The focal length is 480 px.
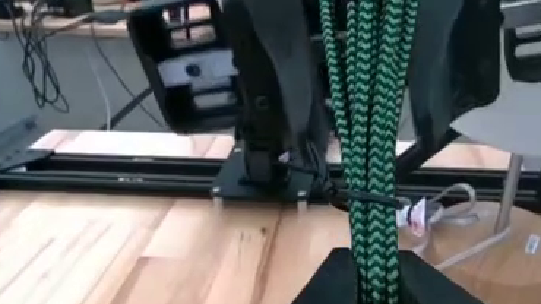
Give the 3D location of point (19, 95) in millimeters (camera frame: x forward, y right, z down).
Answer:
(3241, -1560, -342)

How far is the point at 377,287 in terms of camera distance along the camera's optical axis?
89 mm

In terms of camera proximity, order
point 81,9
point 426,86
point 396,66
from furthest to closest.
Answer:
point 81,9
point 426,86
point 396,66

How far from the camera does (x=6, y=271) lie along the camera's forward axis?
1.741 ft

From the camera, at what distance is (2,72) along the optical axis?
362.9cm

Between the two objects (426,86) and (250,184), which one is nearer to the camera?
(426,86)

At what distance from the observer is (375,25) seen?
106 millimetres

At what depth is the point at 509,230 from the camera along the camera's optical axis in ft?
1.52

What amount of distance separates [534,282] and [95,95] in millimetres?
2861

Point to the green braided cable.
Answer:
[372,145]

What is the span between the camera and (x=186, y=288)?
0.48 meters

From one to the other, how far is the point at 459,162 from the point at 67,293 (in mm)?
521

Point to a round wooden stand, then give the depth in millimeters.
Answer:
(505, 250), 445 millimeters

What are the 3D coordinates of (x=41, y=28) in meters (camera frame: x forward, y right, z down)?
(1.843, -0.803, -0.434)

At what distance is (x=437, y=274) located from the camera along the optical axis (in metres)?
0.09

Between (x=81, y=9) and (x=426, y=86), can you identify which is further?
(x=81, y=9)

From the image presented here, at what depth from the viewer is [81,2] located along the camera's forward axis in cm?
194.0

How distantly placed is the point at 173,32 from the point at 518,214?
441 mm

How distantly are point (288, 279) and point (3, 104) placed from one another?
313.1 cm
